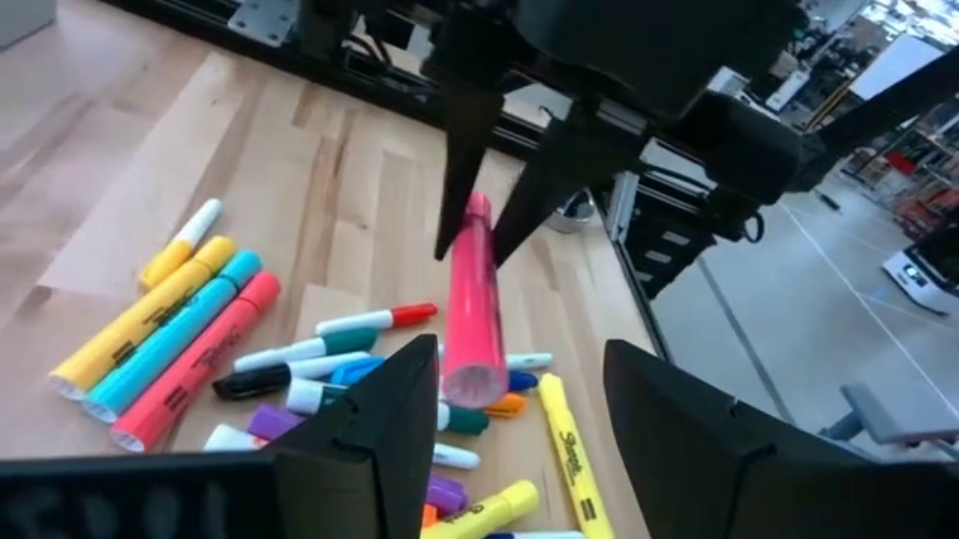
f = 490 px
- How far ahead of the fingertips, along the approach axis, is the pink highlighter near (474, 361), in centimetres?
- roughly 2.6 cm
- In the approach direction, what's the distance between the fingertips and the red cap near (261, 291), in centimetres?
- roughly 17.4 cm
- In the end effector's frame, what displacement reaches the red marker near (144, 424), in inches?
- 6.4 in left, 3.2 in down and 3.3 in forward
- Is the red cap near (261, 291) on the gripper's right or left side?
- left
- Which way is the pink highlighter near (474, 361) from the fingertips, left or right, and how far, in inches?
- 0.5 in left
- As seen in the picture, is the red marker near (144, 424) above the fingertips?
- no
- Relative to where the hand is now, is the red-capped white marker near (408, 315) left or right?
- left
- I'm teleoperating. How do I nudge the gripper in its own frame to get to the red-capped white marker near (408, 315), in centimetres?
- 6.4 cm left, 8.7 cm down and 21.2 cm forward
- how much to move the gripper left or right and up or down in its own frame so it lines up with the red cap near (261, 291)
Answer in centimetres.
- 14.5 cm left and 5.4 cm down
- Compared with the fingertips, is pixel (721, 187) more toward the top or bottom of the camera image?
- top
